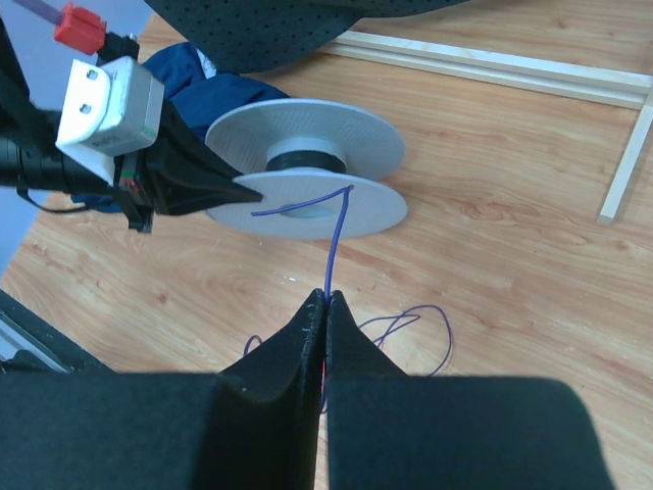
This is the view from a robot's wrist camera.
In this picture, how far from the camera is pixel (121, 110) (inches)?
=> 8.9 inches
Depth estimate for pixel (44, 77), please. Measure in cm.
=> 76.7 centimeters
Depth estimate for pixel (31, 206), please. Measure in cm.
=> 81.1 centimeters
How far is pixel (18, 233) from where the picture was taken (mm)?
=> 817 millimeters
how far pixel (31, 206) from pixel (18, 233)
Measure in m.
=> 0.055 meters
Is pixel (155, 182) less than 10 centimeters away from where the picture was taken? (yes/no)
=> no
